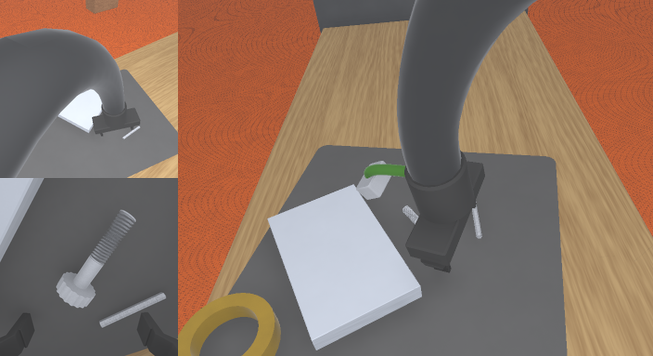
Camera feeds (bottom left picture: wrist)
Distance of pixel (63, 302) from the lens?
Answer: That's 11.4 cm.
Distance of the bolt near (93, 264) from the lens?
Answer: That's 7.9 cm.
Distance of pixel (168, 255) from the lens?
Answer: That's 11.3 cm.
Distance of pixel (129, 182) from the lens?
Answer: That's 7.9 cm.
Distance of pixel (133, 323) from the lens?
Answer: That's 15.4 cm.
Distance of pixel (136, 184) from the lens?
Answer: That's 8.0 cm.
